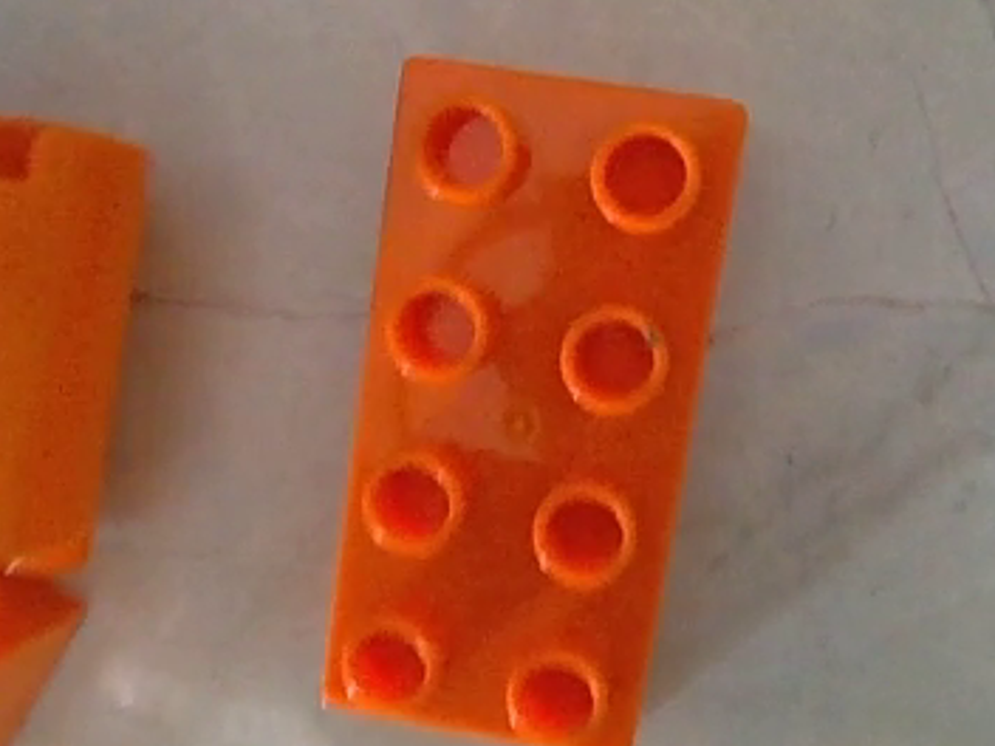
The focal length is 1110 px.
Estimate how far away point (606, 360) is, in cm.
9.9
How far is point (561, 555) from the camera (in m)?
0.10
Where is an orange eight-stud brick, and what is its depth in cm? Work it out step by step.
Pixel: (530, 411)
Edge pixels: (480, 735), (577, 78)
Apparent size = √((577 − 480)² + (735 − 78)²) = 664 px
True size ≈ 6.2 cm
Depth = focal length × true size ÷ apparent size = 1110 × 6.2 ÷ 664 = 10.4 cm
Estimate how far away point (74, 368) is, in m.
0.10
